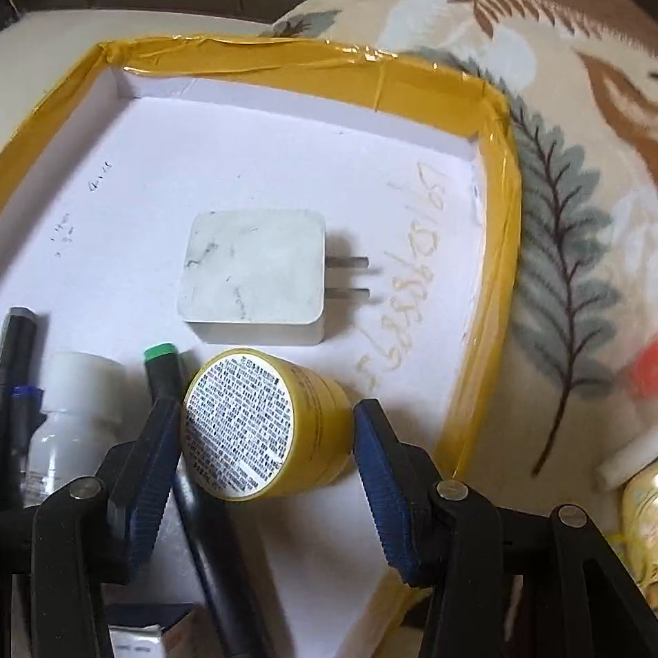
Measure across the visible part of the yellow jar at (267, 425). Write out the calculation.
Actual size ≈ 3.6 cm
Edges: (267, 354), (267, 498)
Size in pixels = 498 - 354 = 144 px
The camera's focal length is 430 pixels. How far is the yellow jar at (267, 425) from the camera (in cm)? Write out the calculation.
Distance = focal length * actual size / size in pixels = 430 * 3.6 / 144 = 10.8 cm
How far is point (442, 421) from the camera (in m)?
0.134
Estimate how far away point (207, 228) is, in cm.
15.2
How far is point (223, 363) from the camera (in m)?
0.110
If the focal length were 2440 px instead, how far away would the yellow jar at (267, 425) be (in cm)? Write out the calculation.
Distance = focal length * actual size / size in pixels = 2440 * 3.6 / 144 = 61.0 cm
